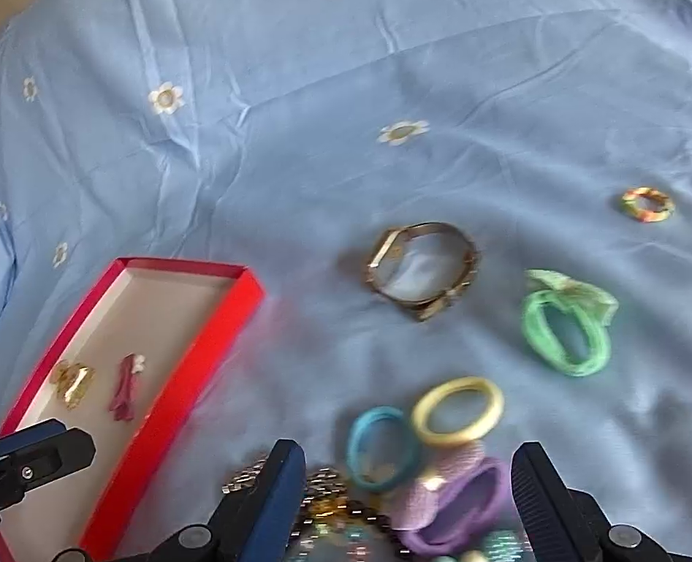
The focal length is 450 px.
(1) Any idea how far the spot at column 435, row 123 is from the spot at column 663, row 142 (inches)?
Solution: 7.4 inches.
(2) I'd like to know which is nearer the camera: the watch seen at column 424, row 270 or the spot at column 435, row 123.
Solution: The watch seen at column 424, row 270.
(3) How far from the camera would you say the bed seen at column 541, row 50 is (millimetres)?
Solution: 345 millimetres.
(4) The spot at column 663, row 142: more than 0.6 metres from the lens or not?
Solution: No.
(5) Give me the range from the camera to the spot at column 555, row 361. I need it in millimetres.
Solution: 175 millimetres.
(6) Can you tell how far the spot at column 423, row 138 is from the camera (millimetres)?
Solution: 356 millimetres.
